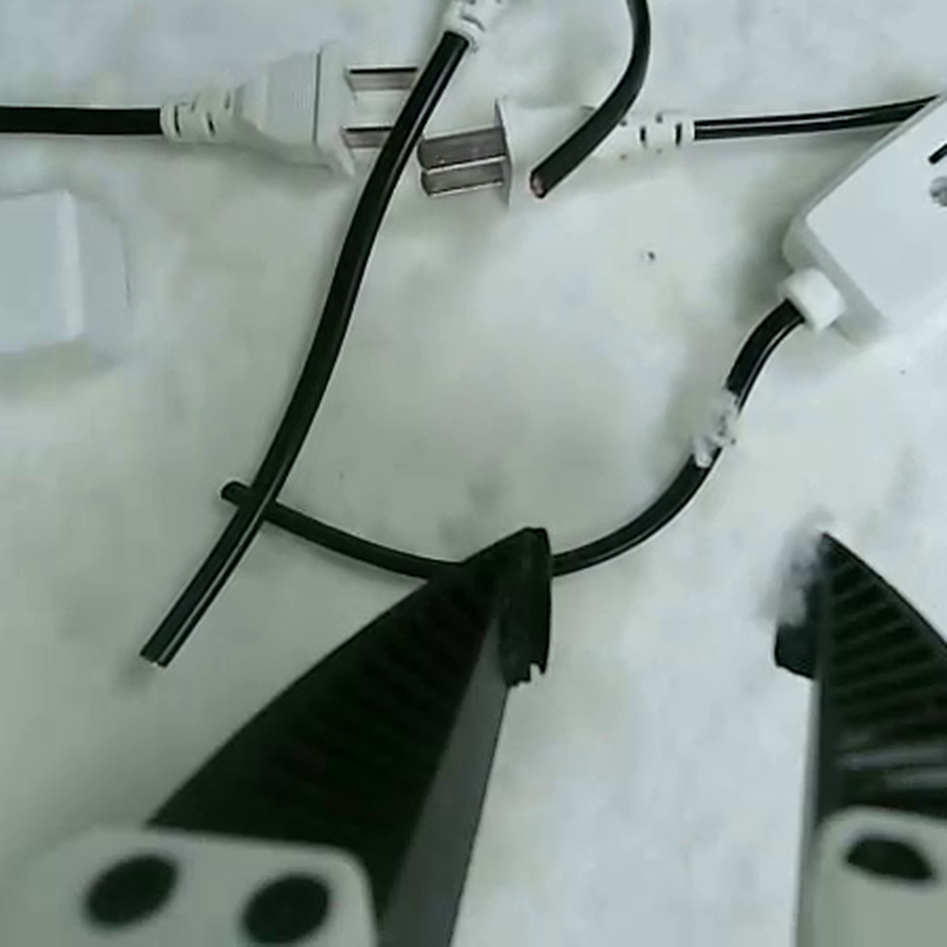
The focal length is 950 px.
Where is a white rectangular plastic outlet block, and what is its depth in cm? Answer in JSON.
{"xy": [22, 272], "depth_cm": 17.2}
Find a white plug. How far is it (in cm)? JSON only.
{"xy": [480, 158], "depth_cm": 18.1}
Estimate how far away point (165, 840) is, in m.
0.07
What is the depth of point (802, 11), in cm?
20.2
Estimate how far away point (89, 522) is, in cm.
17.9
